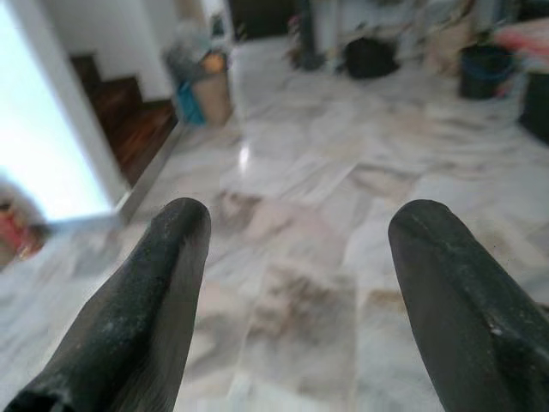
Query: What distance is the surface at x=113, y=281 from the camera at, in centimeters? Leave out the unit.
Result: 6.6
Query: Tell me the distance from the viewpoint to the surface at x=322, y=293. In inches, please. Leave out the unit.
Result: 40.6
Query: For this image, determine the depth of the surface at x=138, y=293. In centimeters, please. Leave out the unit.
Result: 6.2
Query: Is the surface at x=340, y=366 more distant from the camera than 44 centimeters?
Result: Yes.
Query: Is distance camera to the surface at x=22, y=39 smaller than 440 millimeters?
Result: No.
